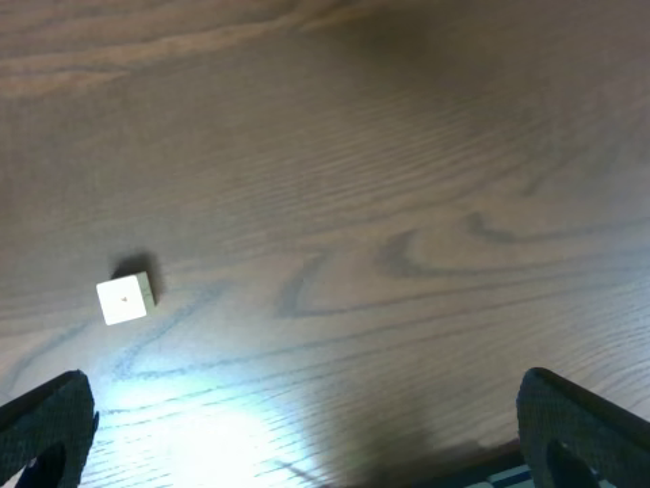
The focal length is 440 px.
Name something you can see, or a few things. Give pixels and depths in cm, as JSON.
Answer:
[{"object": "plain block", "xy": [125, 297], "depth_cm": 31.0}]

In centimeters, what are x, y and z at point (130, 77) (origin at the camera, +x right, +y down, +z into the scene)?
(-15.3, -13.0, 33.4)

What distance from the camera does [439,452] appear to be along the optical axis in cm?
37.6

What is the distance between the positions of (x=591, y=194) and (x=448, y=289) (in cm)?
14.9

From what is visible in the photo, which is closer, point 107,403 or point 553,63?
point 107,403

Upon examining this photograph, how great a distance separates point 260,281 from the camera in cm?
35.2

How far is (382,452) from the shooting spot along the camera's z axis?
369mm

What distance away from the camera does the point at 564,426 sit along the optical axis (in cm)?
7.9

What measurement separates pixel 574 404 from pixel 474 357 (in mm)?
319

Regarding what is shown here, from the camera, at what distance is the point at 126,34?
333mm

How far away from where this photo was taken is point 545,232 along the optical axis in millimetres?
383

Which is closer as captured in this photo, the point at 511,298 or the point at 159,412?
the point at 159,412

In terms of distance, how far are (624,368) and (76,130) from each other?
50.0 cm

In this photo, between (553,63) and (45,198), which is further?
(553,63)

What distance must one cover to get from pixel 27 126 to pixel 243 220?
182 millimetres

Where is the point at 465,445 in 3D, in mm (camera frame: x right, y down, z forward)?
(118, 170, 379)

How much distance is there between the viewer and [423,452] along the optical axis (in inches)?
14.73

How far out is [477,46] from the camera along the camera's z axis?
370mm
